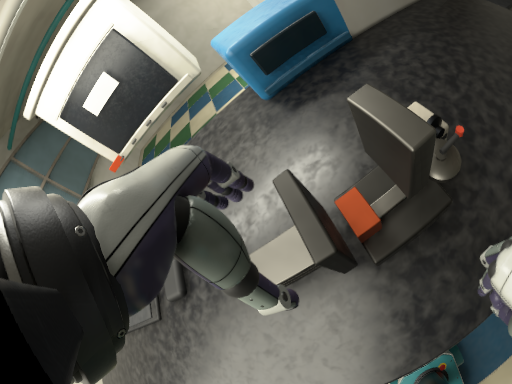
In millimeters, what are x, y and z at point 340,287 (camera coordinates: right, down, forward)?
(210, 238, 459)

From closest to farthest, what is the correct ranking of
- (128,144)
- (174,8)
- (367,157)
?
(367,157) → (128,144) → (174,8)

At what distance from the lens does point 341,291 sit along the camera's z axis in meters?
0.453

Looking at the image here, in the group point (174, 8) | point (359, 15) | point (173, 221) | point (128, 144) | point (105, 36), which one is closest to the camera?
point (173, 221)

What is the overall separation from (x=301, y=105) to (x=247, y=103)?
370 mm

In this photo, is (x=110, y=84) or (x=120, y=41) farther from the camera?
(x=110, y=84)

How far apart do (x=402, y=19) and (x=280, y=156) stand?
106.7 centimetres

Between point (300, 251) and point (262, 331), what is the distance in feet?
0.895

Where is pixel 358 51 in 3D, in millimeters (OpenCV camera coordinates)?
(482, -661, 755)

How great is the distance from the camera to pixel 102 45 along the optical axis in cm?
129.6

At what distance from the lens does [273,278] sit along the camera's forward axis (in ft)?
1.667

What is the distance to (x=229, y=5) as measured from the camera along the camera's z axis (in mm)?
3345

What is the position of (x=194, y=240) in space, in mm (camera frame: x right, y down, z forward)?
(-24, 19, 78)

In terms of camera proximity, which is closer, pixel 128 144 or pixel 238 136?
pixel 238 136

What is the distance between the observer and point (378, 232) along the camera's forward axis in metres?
0.409

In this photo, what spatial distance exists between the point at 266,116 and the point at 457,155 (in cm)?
79.3

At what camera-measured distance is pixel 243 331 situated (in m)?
0.549

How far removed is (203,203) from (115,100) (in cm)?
244.0

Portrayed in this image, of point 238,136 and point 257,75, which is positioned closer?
point 257,75

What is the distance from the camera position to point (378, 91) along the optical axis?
0.812 feet

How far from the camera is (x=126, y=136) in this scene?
6.889 ft

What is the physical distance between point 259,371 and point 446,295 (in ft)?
1.748

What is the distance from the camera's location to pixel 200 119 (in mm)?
3518
